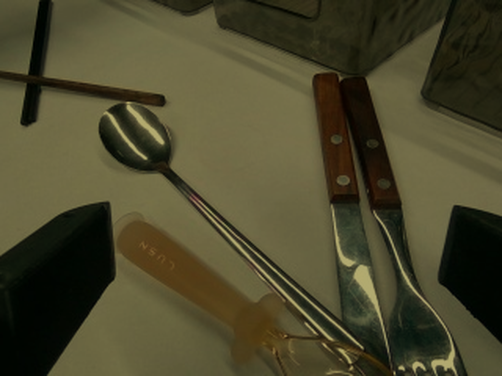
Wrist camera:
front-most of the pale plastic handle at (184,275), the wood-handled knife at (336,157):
the pale plastic handle
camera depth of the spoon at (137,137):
8 inches
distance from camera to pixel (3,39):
13 inches
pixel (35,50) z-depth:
12 inches
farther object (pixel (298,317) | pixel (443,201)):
pixel (443,201)
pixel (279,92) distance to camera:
9 inches
